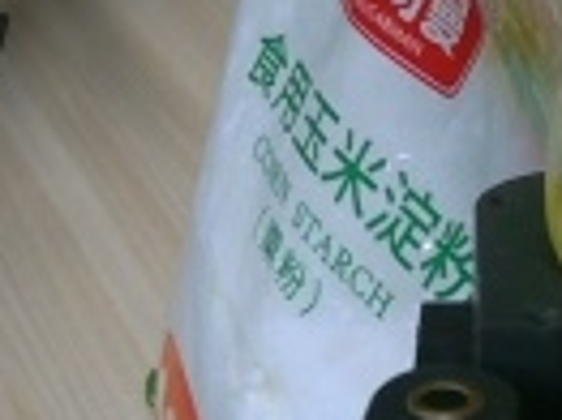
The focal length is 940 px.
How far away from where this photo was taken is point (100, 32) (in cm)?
35.8

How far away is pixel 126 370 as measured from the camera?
28.0cm

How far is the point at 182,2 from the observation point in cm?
34.4

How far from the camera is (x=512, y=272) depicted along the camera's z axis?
0.282ft

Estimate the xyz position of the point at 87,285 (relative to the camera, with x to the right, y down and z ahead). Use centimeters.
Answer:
(-5.6, 2.3, 30.3)

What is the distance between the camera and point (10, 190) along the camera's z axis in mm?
339

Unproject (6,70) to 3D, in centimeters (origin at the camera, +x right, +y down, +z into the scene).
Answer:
(-9.8, -5.2, 37.2)

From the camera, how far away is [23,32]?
1.243 feet

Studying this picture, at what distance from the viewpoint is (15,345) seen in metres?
0.30

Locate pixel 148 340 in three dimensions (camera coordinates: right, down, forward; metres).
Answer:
(-0.036, 0.037, 0.281)

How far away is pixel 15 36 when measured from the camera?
0.38 metres

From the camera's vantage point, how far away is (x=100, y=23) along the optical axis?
14.19 inches

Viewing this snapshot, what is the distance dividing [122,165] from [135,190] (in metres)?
0.01

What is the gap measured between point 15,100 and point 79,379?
121 millimetres

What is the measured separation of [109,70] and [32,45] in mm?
44
